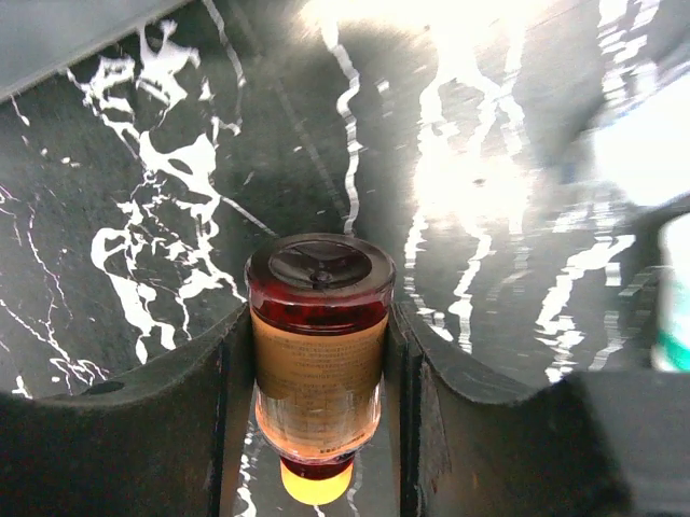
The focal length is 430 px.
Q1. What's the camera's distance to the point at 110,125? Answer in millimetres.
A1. The depth is 151 mm.

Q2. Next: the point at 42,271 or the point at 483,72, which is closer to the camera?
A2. Going with the point at 483,72.

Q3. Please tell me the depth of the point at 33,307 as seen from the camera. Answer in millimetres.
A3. I'd say 185 mm.

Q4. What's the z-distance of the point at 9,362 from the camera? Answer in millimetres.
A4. It's 198 mm away.

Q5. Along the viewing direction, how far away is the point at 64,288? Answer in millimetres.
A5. Somewhere near 180 mm.

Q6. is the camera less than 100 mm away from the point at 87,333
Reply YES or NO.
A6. NO

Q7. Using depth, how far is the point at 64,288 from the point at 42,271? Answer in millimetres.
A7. roughly 10 mm

